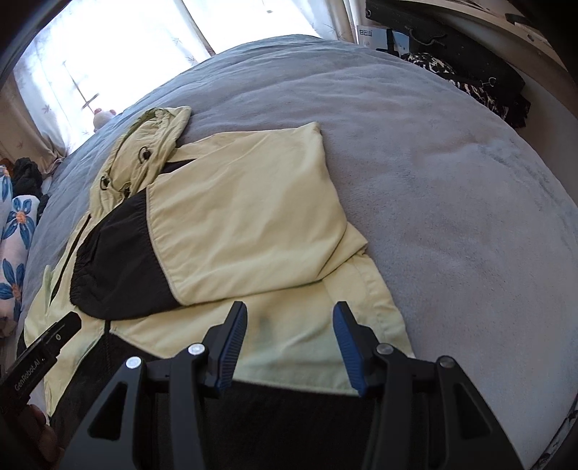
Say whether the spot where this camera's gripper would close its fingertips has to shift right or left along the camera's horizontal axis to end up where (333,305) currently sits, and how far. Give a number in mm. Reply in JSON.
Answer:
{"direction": "right", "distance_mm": 30}

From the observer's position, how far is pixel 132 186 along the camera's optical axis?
0.974 feet

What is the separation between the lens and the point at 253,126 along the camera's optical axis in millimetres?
297

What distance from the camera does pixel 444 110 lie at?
0.800 ft

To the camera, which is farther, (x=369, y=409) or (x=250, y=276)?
(x=250, y=276)

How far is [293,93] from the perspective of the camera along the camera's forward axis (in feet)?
1.097

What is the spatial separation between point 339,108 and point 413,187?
186 millimetres

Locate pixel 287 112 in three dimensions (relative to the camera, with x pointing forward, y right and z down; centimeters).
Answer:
(30.0, -0.3, -21.4)

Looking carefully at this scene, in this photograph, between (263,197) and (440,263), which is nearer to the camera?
(440,263)

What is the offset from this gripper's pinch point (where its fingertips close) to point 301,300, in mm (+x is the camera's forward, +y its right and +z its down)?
(25, 8, 0)

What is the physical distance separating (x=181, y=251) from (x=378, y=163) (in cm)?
22.8

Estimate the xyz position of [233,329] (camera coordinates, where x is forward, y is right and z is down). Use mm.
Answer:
(92, -25, 36)

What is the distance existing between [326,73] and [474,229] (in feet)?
1.416

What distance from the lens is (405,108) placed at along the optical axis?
260 mm

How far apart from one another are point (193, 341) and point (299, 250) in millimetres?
109

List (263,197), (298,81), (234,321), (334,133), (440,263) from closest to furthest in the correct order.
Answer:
1. (234,321)
2. (440,263)
3. (263,197)
4. (334,133)
5. (298,81)

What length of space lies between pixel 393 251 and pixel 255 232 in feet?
0.384

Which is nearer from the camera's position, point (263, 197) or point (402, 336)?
point (402, 336)

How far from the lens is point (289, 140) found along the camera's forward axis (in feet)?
0.802

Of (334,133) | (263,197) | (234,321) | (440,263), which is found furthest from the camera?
(334,133)

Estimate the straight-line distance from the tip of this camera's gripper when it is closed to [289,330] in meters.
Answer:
0.025

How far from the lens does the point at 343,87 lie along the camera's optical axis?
320mm

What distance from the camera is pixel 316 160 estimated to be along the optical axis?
7.84 inches

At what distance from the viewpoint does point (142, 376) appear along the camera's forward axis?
0.184 feet

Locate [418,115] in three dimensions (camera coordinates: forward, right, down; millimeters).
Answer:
(246, 195, -201)

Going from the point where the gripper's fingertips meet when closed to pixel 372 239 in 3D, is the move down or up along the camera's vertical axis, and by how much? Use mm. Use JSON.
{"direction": "up", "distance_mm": 44}

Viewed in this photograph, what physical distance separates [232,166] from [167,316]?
18.4 cm
